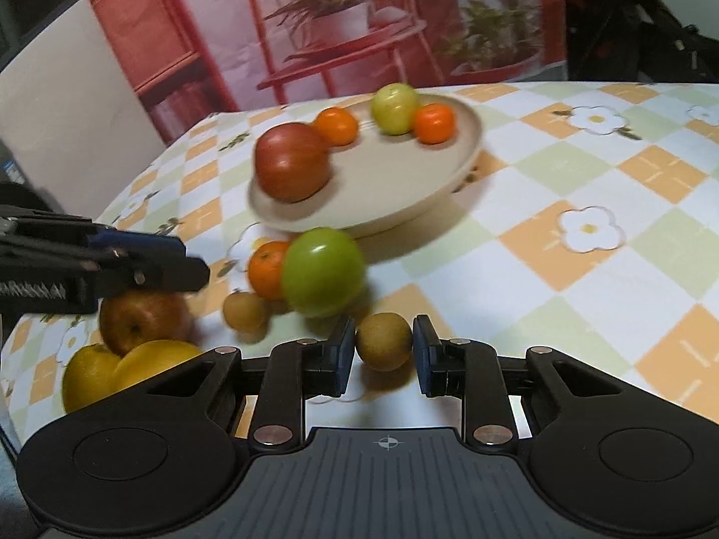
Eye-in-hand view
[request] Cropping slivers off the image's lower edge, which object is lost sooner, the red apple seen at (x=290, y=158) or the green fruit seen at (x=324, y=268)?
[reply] The green fruit.
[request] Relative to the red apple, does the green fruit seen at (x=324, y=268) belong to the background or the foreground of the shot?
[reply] The foreground.
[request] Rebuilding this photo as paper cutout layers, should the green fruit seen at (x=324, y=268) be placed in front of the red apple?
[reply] Yes.
